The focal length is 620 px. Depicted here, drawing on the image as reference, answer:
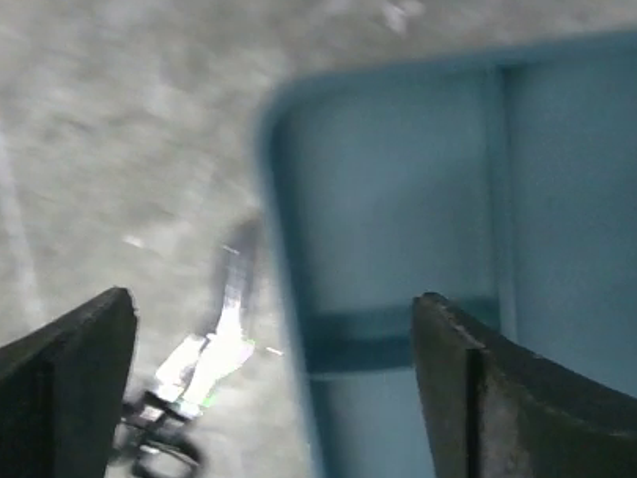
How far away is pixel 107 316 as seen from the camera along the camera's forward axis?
125mm

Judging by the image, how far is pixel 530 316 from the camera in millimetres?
241

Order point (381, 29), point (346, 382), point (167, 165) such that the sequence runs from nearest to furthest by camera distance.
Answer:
point (381, 29), point (167, 165), point (346, 382)

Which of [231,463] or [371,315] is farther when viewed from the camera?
[231,463]

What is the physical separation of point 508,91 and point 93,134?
0.497 feet

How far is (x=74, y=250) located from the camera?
247 millimetres

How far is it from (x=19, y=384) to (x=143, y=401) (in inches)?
7.49

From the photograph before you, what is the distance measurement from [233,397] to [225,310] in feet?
0.137

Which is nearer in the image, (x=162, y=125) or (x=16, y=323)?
(x=162, y=125)

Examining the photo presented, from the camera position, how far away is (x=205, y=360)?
26.0 centimetres

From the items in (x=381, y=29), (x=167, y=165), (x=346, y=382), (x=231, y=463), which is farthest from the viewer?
(x=231, y=463)

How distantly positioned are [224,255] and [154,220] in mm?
30

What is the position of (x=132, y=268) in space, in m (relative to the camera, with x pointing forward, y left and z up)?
(0.248, 0.075, -0.012)

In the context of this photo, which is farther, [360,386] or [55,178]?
[360,386]

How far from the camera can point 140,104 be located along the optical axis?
0.737ft

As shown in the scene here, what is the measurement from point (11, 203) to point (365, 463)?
18.4 cm

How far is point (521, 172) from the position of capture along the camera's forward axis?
0.731ft

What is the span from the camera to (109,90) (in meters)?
0.224

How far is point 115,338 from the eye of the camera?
0.124m

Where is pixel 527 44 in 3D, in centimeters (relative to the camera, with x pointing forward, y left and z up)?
(19.8, -6.6, 6.2)

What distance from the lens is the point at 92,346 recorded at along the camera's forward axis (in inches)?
4.33

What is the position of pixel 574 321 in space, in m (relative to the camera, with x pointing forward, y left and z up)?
(0.241, -0.098, -0.032)

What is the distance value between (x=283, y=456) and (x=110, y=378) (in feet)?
0.574
